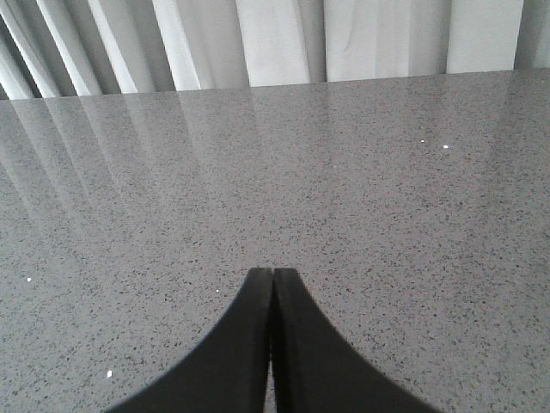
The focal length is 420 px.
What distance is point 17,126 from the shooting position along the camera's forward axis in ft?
2.342

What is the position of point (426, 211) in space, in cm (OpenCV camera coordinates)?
(15.2, 1.5, 41.8)

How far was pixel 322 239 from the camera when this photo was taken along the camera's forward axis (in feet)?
1.329

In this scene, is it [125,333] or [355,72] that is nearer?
[125,333]

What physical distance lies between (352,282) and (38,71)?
69.8cm

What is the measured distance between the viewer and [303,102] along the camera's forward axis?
2.126 ft

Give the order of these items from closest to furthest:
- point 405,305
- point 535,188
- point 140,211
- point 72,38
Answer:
point 405,305
point 535,188
point 140,211
point 72,38

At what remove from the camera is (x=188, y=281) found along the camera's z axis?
0.386 metres

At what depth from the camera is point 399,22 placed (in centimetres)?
63.1

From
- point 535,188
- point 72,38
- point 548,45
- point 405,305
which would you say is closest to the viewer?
point 405,305

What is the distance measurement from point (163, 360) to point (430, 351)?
7.78 inches

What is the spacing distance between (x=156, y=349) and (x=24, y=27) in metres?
0.651

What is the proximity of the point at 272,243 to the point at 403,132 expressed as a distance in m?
0.246

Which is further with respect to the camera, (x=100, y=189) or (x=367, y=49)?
(x=367, y=49)

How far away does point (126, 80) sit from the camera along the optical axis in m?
0.761

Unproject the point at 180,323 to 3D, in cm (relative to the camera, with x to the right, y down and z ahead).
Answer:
(-7.6, 10.5, 35.1)

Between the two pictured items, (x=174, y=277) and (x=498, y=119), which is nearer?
(x=174, y=277)

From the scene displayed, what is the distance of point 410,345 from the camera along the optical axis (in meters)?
0.308

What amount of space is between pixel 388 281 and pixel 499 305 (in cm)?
8.2

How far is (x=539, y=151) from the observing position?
47.1cm

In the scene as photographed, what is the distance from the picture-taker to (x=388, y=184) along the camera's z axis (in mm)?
459

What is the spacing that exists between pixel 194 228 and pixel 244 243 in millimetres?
63

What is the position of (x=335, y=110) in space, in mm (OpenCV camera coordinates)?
(92, -124, 614)
